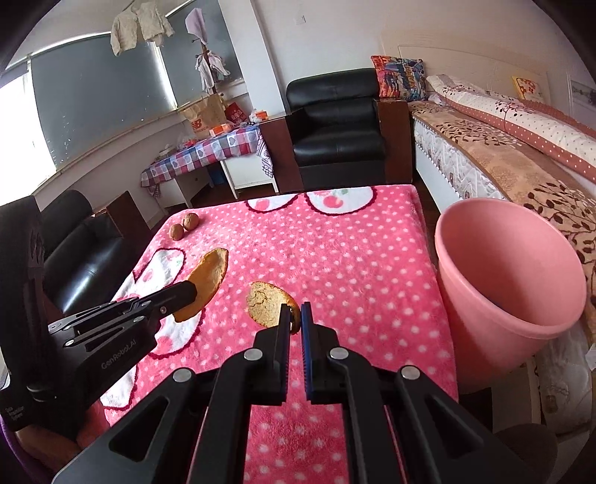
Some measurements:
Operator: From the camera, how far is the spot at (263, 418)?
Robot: 15cm
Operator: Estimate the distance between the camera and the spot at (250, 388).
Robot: 6cm
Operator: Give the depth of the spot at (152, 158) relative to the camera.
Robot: 178cm
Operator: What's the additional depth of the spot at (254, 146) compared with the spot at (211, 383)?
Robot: 132cm
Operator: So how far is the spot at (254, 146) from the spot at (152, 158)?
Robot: 121cm
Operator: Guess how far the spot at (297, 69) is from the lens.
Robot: 148cm
